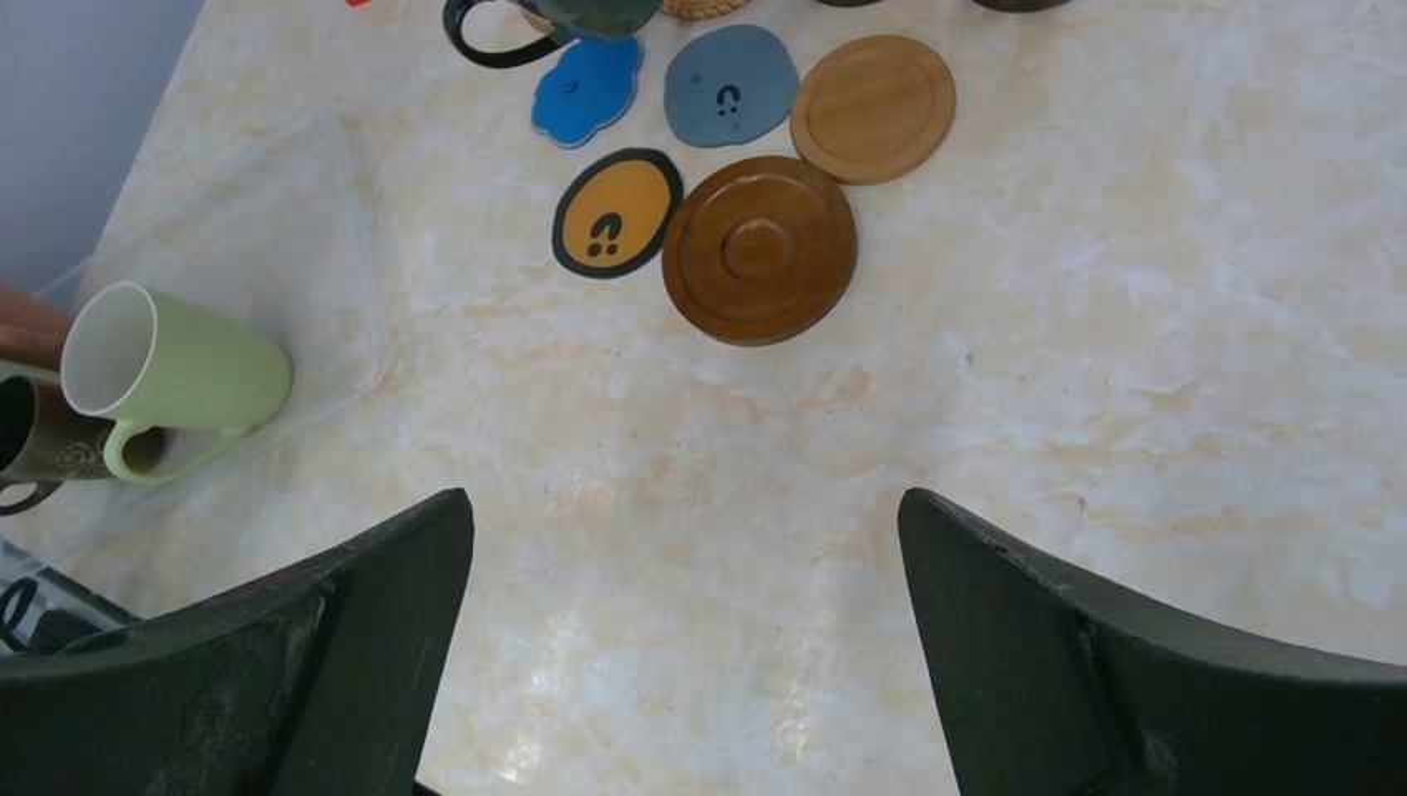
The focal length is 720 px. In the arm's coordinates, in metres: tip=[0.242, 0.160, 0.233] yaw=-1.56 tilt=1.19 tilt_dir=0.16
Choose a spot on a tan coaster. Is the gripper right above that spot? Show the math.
Tan coaster: at (876, 98)
Spot straight below the gripper: (845, 572)
Error right in the picture: about 0.034 m
Error up in the picture: about 0.254 m
Picture right, in the arm's axes = (cos(yaw), sin(yaw)) = (cos(-1.56), sin(-1.56)) = (0.011, -1.000)
Picture up, in the arm's axes = (-sin(yaw), cos(yaw)) = (1.000, 0.011)
Move = error right * picture right + error up * picture up = 0.034 * (0.011, -1.000) + 0.254 * (1.000, 0.011) = (0.254, -0.031) m
Goal = tip + move = (0.242, 0.160) + (0.254, -0.031) = (0.496, 0.129) m
Length of the move = sqrt(0.254^2 + (-0.031)^2) = 0.256 m
Lined up (within 0.02 m)? 0.256 >= 0.02, so no
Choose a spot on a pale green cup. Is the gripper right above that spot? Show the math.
Pale green cup: at (168, 365)
Spot straight below the gripper: (845, 572)
Error right in the picture: about -0.370 m
Error up in the picture: about 0.116 m
Picture right, in the arm's axes = (cos(yaw), sin(yaw)) = (cos(-1.56), sin(-1.56)) = (0.011, -1.000)
Picture up, in the arm's axes = (-sin(yaw), cos(yaw)) = (1.000, 0.011)
Move = error right * picture right + error up * picture up = -0.370 * (0.011, -1.000) + 0.116 * (1.000, 0.011) = (0.112, 0.371) m
Goal = tip + move = (0.242, 0.160) + (0.112, 0.371) = (0.354, 0.531) m
Length of the move = sqrt(0.112^2 + 0.371^2) = 0.388 m
Lined up (within 0.02 m)? 0.388 >= 0.02, so no
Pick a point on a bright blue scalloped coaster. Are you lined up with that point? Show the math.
Bright blue scalloped coaster: at (583, 98)
Spot straight below the gripper: (845, 572)
Error right in the picture: about -0.154 m
Error up in the picture: about 0.306 m
Picture right, in the arm's axes = (cos(yaw), sin(yaw)) = (cos(-1.56), sin(-1.56)) = (0.011, -1.000)
Picture up, in the arm's axes = (-sin(yaw), cos(yaw)) = (1.000, 0.011)
Move = error right * picture right + error up * picture up = -0.154 * (0.011, -1.000) + 0.306 * (1.000, 0.011) = (0.304, 0.157) m
Goal = tip + move = (0.242, 0.160) + (0.304, 0.157) = (0.546, 0.317) m
Length of the move = sqrt(0.304^2 + 0.157^2) = 0.342 m
Lined up (within 0.02 m)? 0.342 >= 0.02, so no
